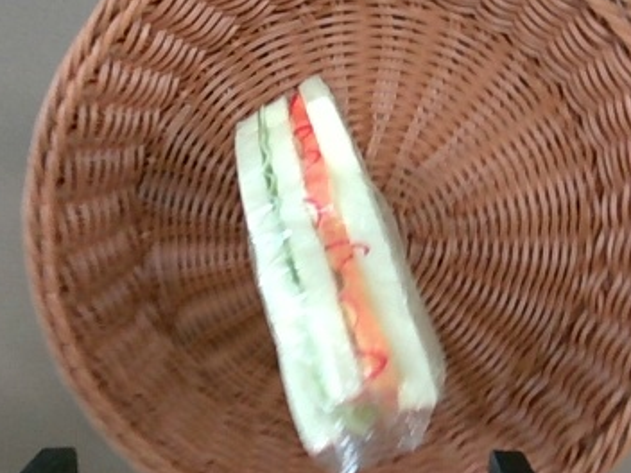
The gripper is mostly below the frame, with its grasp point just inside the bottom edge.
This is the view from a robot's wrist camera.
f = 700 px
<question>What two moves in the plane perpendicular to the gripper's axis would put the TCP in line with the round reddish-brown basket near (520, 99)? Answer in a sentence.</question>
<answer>You'd move 9.5 cm right and 8.9 cm up.</answer>
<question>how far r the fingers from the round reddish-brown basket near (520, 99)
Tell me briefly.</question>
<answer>21.3 cm from the fingertips.</answer>
